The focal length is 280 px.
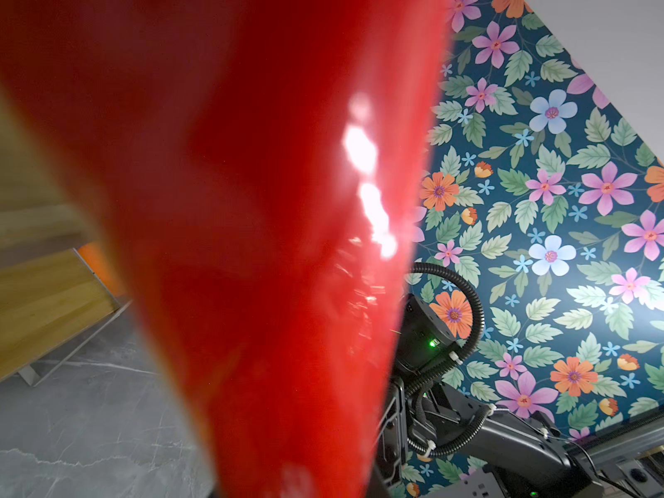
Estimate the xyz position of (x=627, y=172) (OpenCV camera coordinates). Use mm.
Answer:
(616, -149, 660)

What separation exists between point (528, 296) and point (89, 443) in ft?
2.822

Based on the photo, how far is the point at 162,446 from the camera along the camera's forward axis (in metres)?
0.371

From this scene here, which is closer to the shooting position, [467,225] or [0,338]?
[0,338]

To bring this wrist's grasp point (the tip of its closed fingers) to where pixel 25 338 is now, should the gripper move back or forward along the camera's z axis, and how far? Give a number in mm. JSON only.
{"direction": "forward", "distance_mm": 88}

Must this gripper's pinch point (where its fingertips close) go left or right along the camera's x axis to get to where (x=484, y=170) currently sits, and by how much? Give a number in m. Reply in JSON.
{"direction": "right", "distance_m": 0.368}

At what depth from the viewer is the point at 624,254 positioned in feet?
2.201

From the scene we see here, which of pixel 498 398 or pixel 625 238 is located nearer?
pixel 625 238

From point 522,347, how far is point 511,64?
615mm

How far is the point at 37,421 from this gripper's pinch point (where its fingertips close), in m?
0.384

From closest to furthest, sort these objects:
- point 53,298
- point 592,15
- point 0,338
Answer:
1. point 0,338
2. point 53,298
3. point 592,15

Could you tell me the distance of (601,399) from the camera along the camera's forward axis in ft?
2.298

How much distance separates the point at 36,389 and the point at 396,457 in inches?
15.59

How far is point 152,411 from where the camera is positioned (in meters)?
0.383

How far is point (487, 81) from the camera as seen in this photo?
692 millimetres

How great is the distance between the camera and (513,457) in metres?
0.360

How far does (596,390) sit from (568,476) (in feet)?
1.486

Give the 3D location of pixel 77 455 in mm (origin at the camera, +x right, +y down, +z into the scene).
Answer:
(-292, 222, 286)

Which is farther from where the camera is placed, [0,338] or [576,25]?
[576,25]

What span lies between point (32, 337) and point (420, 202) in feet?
2.386

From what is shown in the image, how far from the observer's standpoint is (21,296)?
0.626 feet

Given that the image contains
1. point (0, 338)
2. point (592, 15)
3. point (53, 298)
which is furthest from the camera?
point (592, 15)

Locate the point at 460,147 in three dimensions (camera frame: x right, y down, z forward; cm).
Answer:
(30.4, -22.8, 71.1)

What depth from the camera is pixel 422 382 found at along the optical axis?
0.306 m

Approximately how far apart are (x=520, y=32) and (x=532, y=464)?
0.783 meters

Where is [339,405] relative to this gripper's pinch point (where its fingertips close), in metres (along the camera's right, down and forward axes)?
(0.014, 0.012, 0.029)

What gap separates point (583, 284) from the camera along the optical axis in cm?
68.8
